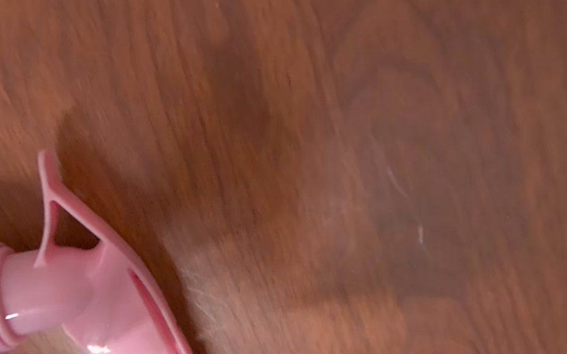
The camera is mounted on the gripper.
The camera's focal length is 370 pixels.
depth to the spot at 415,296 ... 13 cm
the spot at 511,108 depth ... 12 cm
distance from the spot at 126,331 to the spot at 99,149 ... 5 cm
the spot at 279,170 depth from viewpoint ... 11 cm
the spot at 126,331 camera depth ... 11 cm
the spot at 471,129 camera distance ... 12 cm
